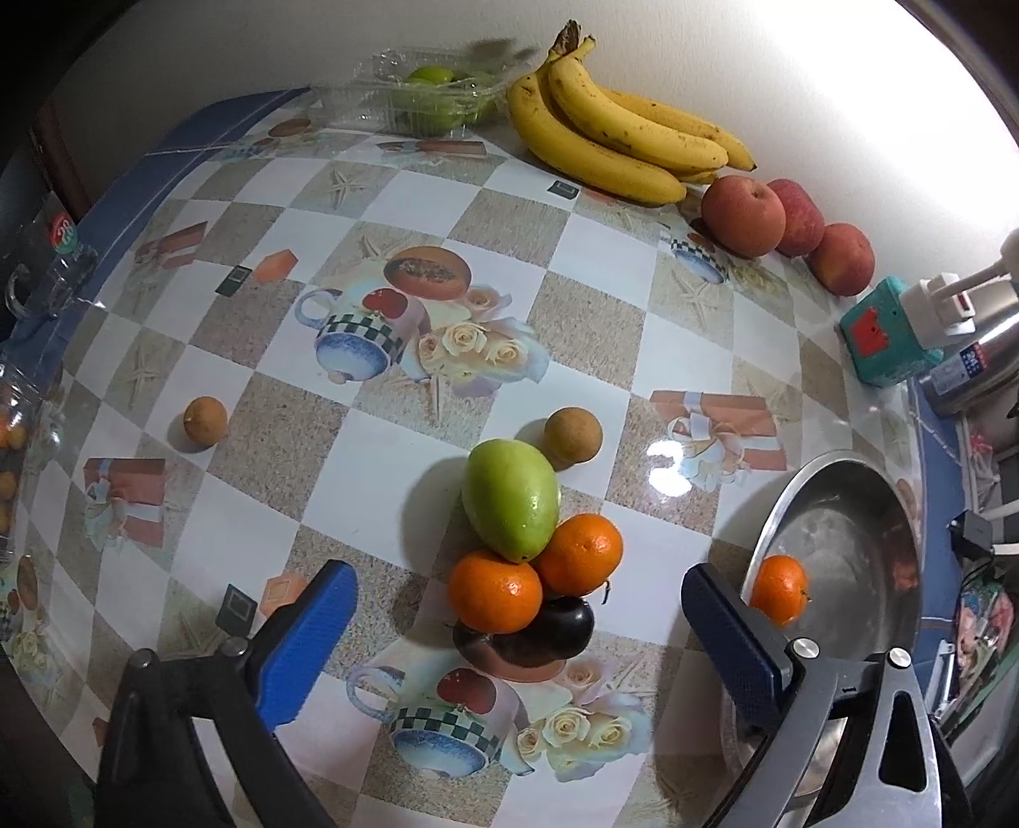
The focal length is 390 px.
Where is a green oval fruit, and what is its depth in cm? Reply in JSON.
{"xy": [511, 490], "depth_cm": 14.4}
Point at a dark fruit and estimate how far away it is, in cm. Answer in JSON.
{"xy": [560, 630], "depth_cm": 14.8}
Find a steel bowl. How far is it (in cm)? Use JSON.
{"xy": [840, 516], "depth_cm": 20.7}
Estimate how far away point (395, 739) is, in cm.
13.9
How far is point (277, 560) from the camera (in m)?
0.16
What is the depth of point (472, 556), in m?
0.15
